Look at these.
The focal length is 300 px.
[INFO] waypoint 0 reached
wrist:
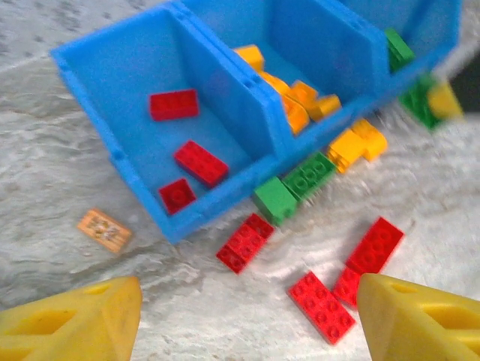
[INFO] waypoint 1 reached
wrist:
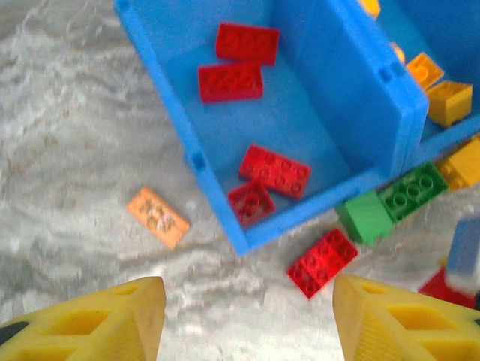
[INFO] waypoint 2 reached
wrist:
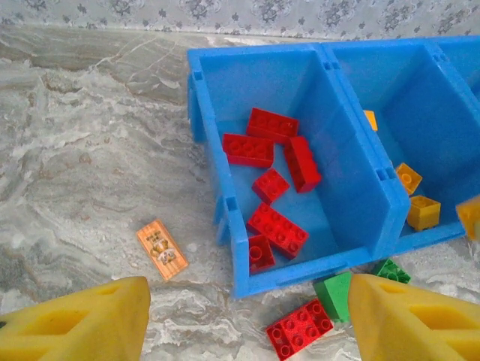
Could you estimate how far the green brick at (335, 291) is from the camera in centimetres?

Maybe 29.6 cm.

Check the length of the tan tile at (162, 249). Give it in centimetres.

About 6.0 cm, I think.

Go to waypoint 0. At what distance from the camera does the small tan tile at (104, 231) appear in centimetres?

32.7 cm, roughly.

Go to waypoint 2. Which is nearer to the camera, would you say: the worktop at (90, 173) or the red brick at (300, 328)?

The red brick, I think.

